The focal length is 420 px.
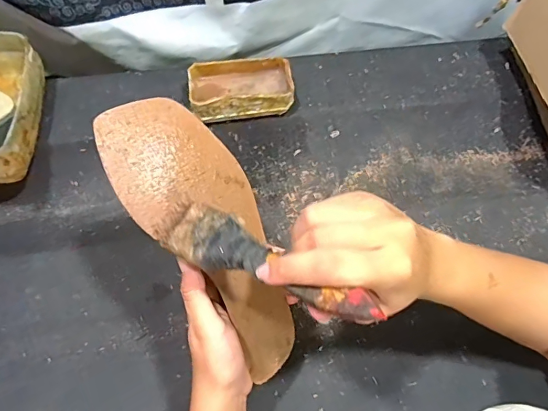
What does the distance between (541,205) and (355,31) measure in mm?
498

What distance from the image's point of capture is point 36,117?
0.500 metres

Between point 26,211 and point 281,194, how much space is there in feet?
1.039

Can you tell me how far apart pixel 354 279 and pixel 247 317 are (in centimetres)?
14.2

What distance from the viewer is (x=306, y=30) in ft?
2.614

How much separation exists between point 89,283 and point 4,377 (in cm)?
11.8

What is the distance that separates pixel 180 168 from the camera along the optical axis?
0.302 metres

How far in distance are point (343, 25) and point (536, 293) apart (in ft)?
2.096

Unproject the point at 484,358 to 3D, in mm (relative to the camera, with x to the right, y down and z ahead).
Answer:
(212, 154, 424)

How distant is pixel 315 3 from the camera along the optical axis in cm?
75.4

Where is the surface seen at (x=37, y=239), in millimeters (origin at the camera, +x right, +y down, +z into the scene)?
(-275, 40, 490)

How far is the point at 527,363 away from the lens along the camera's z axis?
423 mm

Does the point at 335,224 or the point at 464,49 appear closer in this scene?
the point at 335,224

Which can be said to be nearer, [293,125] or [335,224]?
[335,224]

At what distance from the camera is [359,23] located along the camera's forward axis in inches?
31.69

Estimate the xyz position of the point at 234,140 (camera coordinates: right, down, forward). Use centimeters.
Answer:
(-5.1, -8.3, 53.7)

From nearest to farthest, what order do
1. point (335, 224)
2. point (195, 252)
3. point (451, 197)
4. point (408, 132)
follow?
1. point (335, 224)
2. point (195, 252)
3. point (451, 197)
4. point (408, 132)

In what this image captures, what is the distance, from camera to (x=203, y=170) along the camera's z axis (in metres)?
0.312

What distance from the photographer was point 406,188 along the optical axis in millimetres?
520

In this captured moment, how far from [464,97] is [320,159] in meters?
0.213

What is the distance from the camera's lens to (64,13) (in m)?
0.627

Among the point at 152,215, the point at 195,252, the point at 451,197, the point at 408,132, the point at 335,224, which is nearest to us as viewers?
the point at 335,224

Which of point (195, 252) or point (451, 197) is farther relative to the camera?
point (451, 197)
